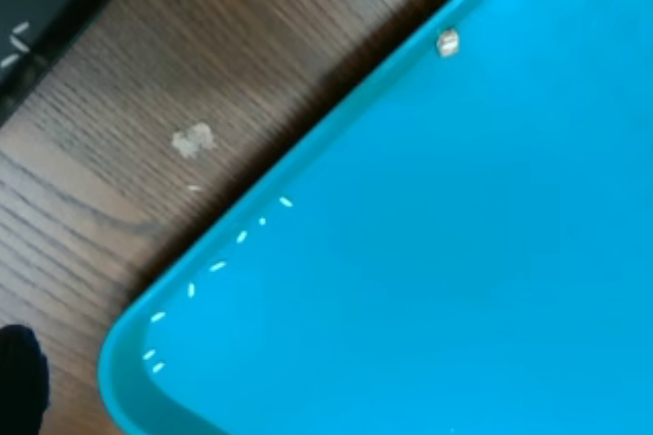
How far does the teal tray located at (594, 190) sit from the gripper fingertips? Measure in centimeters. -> 21.0 centimeters
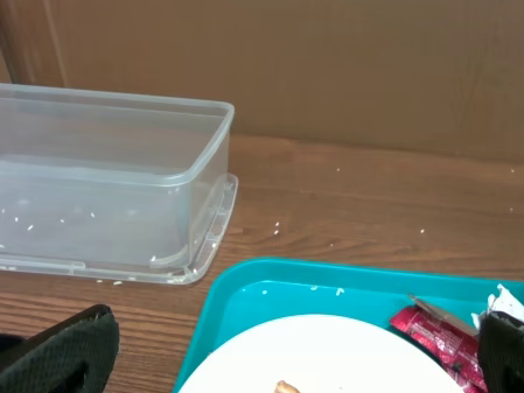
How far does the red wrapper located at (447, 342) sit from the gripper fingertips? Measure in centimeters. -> 22.2 centimeters
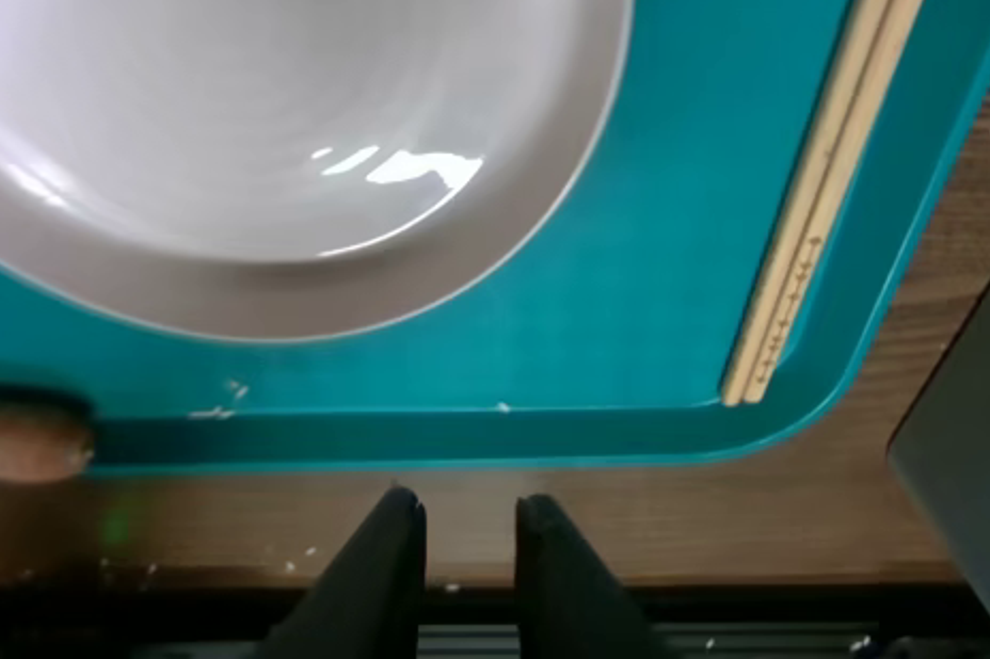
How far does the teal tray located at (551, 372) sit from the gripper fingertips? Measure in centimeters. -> 15.5 centimeters
